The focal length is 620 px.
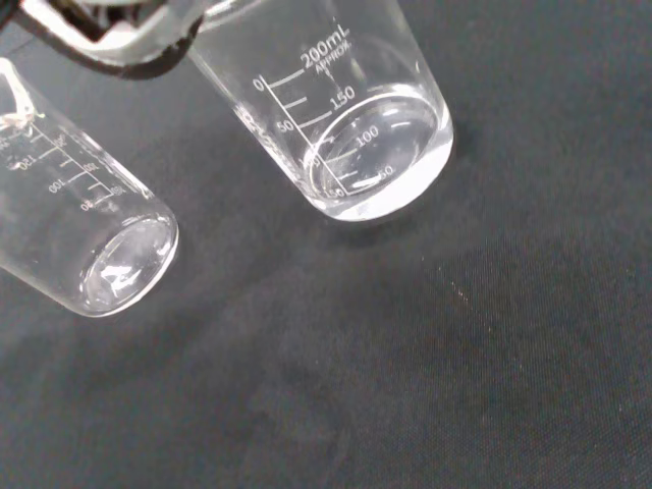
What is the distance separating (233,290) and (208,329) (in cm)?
1.8

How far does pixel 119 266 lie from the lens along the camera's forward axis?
0.865 ft

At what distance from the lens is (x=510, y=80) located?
0.772 feet

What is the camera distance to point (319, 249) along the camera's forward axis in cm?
23.3

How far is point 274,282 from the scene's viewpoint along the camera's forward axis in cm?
23.4

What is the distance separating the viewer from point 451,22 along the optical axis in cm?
27.4

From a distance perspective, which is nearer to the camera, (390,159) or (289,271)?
(390,159)

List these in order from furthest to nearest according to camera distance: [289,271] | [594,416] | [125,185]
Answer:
[125,185], [289,271], [594,416]

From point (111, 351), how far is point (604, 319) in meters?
0.188

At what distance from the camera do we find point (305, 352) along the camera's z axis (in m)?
0.207

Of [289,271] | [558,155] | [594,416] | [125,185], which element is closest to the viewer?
[594,416]

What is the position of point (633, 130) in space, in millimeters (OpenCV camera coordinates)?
(95, -36, 195)

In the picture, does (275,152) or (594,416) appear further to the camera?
(275,152)

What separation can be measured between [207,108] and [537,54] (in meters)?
0.178

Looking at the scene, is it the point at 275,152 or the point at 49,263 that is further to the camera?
the point at 49,263

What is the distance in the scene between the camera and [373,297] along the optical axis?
0.206 metres

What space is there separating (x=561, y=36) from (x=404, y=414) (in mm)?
155

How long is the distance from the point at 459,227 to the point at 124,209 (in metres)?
0.141

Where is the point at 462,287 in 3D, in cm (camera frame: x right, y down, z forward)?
(4.1, 1.3, 19.2)

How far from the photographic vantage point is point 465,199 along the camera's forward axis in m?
0.212

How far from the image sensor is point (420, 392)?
178 mm

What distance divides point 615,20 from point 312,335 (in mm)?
158

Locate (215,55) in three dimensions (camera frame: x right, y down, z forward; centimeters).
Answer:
(-3.2, -5.3, 17.5)
